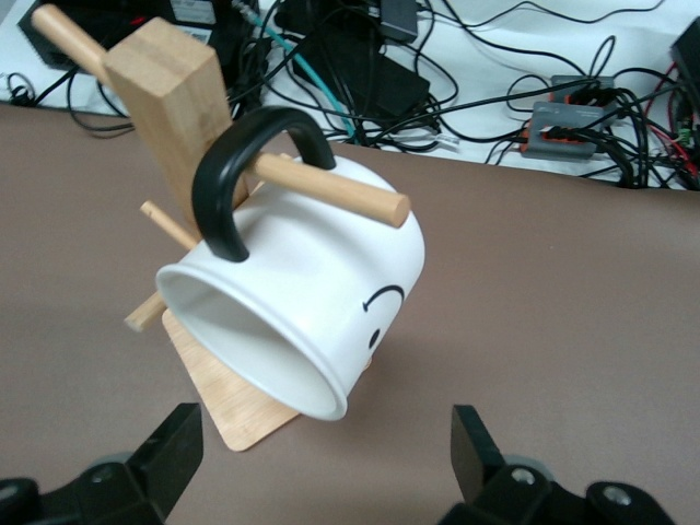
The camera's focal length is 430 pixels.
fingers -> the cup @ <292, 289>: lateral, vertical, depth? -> 1.1 centimetres left, 5.6 centimetres up and 1.0 centimetres back
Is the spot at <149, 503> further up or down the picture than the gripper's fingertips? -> down
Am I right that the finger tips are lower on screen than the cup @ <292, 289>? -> yes
